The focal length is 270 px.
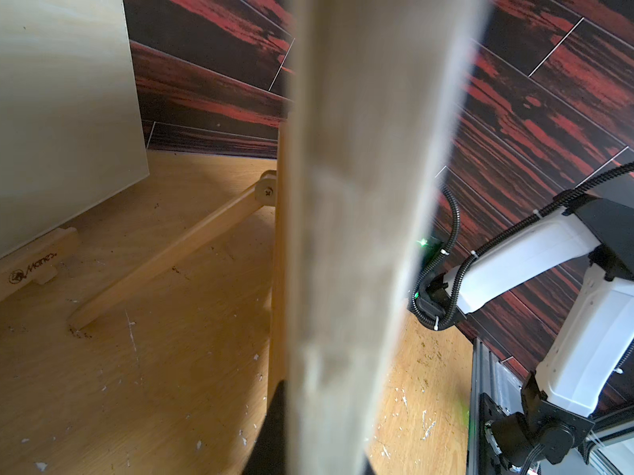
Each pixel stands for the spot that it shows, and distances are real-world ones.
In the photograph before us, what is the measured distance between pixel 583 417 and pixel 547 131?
0.505 meters

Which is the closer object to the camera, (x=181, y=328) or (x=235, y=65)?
(x=181, y=328)

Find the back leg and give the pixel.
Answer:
[175, 254]

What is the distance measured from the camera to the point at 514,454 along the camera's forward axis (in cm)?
43.9

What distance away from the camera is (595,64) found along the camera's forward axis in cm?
54.4

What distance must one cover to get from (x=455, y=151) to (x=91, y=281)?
0.754 m

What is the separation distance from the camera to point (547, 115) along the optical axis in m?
0.592

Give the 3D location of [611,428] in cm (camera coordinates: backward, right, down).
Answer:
(-61.6, 64.1, 39.2)

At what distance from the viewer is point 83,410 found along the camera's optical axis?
20.1 cm

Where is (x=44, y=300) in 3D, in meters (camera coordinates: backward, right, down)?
(-0.230, -0.252, 0.055)

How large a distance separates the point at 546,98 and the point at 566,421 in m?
0.565

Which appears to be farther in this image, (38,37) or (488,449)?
(488,449)

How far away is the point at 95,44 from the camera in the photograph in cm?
24.0

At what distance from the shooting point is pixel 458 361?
1.988ft

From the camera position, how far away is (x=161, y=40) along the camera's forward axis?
0.377m

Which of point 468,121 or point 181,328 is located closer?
point 181,328

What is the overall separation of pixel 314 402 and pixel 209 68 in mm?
540

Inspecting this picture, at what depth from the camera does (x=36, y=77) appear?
0.643 feet
